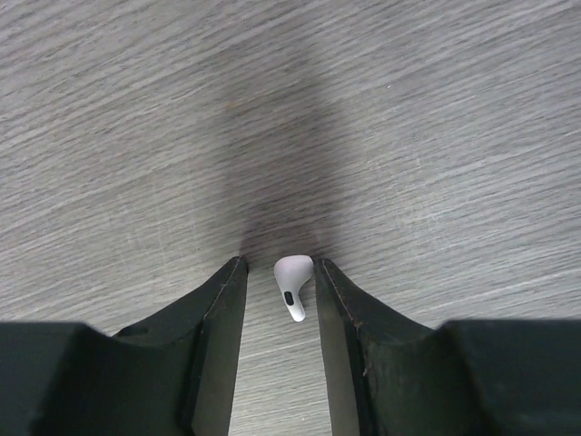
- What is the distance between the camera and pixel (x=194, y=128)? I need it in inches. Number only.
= 5.2
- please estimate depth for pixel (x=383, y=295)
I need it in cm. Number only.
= 15.3
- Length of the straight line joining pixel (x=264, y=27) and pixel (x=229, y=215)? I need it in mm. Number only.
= 69
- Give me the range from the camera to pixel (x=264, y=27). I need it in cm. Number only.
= 11.8
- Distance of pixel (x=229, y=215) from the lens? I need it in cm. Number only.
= 14.4
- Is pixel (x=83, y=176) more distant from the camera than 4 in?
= Yes.
